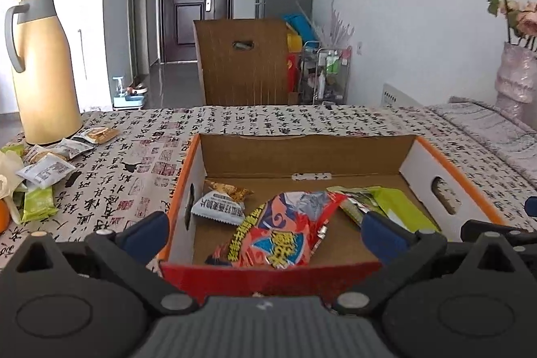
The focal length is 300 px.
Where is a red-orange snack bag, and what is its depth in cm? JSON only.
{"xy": [280, 236], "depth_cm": 28.6}
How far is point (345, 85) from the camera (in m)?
2.148
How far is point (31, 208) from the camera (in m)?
0.295
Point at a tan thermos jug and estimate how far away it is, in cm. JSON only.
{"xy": [38, 46], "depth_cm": 42.1}
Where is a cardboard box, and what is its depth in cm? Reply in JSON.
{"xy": [242, 55], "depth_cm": 116.9}
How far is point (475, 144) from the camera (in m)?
0.557
